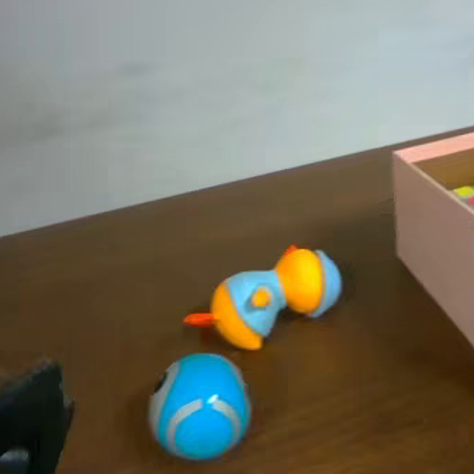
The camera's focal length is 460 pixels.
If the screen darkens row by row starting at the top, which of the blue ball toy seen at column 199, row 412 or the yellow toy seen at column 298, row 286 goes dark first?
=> the yellow toy
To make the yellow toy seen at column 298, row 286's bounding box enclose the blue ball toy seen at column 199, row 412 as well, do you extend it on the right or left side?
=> left
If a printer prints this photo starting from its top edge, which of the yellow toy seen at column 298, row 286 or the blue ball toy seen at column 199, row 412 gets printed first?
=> the yellow toy
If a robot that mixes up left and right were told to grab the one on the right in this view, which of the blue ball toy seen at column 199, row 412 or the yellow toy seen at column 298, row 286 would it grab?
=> the blue ball toy
